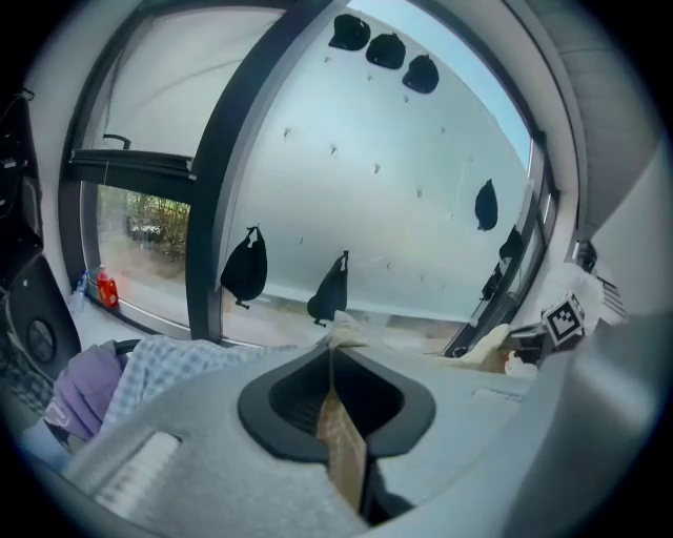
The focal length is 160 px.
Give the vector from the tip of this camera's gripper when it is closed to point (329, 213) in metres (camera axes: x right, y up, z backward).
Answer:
(-0.015, 0.225, -0.379)

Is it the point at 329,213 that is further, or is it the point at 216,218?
the point at 329,213

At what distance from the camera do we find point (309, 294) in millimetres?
586

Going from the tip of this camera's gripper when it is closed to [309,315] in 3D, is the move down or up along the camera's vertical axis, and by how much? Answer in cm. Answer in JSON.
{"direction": "down", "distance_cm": 14.9}

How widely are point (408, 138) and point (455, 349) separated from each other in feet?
4.87

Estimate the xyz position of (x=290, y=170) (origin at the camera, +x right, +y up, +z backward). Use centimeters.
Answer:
(-12.1, 28.6, -41.8)

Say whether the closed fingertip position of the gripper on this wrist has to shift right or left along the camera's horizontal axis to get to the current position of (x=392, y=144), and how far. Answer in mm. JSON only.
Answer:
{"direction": "right", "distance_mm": 195}

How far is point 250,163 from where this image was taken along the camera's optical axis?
38.5 centimetres

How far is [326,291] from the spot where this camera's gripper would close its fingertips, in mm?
432

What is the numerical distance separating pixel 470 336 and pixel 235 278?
1563 millimetres

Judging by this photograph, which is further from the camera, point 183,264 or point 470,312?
point 470,312

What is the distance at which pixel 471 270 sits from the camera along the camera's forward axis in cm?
74.4

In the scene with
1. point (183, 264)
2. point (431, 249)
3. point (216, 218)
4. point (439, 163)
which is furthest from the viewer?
point (431, 249)

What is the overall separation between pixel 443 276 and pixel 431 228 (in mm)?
286

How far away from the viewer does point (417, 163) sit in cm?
46.9

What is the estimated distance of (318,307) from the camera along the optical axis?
1.869 ft

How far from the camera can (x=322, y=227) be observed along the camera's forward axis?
502 millimetres

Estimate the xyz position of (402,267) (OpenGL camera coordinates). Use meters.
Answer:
(0.292, 0.001, -0.626)

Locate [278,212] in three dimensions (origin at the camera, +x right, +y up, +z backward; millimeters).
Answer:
(-164, 168, -457)

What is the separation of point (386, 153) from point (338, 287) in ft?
1.59

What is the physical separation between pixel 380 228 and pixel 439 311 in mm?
665

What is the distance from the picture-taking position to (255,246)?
46.2cm

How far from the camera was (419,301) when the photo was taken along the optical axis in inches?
28.89

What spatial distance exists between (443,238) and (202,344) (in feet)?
2.79

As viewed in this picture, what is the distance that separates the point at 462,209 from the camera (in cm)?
57.5

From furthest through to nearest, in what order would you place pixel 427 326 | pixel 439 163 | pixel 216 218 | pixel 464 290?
pixel 427 326
pixel 464 290
pixel 439 163
pixel 216 218
